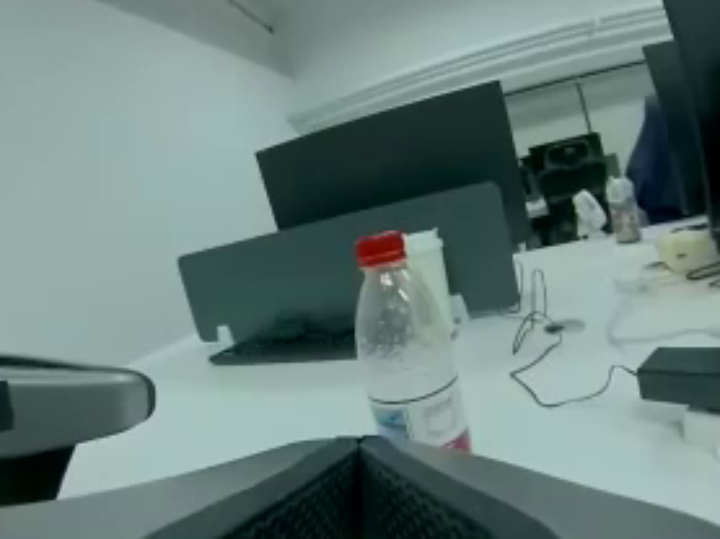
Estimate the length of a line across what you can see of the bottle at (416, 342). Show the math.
True size ≈ 6.1 cm
Endpoints: (358, 352), (453, 336)
Apparent size = √((453 - 358)² + (352 - 336)²) = 96 px
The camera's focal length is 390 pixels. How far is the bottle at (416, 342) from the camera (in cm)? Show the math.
Depth = focal length · true size / apparent size = 390 · 6.1 / 96 = 24.8 cm
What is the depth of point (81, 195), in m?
1.529
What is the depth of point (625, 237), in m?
0.995
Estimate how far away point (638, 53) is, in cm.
283.6
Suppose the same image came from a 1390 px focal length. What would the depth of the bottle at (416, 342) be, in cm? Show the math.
Depth = focal length · true size / apparent size = 1390 · 6.1 / 96 = 88.3 cm
